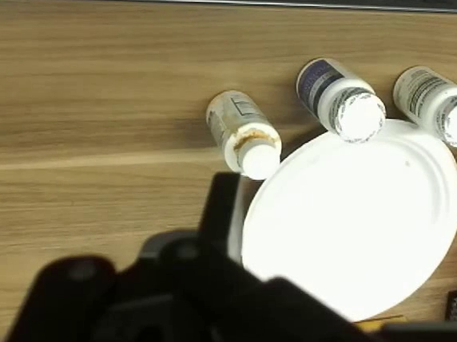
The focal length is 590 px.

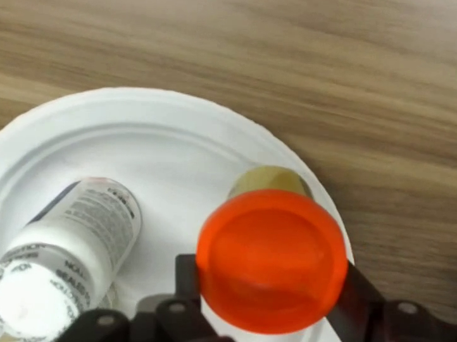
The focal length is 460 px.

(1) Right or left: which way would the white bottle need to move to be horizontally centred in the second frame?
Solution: right
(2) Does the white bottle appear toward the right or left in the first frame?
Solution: right
